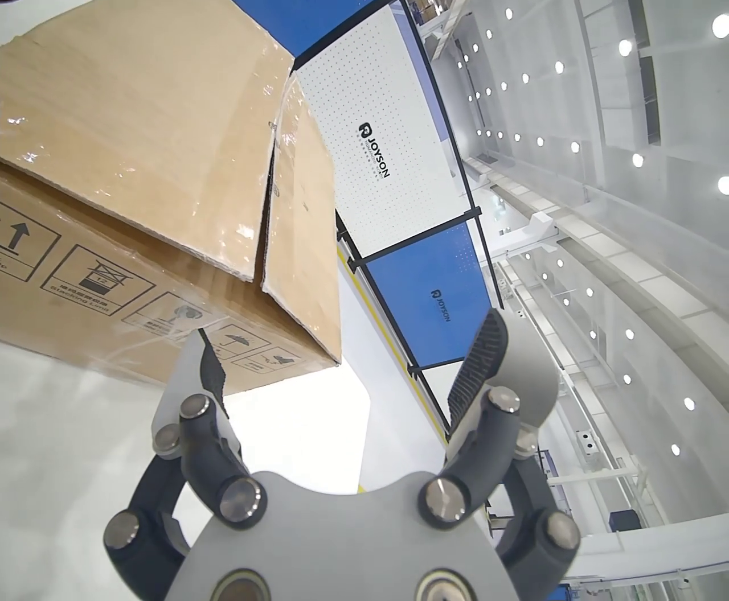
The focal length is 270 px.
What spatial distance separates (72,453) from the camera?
0.189 metres

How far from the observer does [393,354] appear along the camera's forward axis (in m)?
2.875

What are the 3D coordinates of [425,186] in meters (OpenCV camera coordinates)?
(0.589, -0.952, 2.198)

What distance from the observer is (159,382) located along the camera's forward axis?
0.251 m

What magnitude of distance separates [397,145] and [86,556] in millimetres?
2399

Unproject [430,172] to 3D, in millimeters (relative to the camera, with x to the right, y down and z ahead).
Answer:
(610, -1041, 2131)

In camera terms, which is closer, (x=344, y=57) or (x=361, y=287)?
(x=344, y=57)

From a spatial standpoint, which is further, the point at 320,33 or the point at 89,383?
the point at 320,33

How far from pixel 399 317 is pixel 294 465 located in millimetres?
2697

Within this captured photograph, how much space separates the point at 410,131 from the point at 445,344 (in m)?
2.135

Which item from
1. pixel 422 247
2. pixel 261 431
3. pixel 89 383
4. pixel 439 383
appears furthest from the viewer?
pixel 439 383

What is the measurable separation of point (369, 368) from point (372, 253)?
107.0 centimetres

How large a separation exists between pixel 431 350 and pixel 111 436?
319.1 centimetres

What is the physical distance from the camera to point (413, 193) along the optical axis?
2244 mm

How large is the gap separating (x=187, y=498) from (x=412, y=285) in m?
2.621

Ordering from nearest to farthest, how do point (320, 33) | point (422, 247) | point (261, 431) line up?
point (261, 431), point (320, 33), point (422, 247)

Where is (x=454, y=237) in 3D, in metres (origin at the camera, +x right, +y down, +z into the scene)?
(0.887, -0.582, 2.378)

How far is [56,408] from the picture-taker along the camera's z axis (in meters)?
0.189

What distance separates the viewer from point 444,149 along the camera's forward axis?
2.021 metres

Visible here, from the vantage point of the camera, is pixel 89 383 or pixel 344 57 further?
pixel 344 57

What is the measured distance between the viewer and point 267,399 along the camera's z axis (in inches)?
14.64

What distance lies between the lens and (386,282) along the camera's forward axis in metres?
2.780

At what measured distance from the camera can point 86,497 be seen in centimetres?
18.8
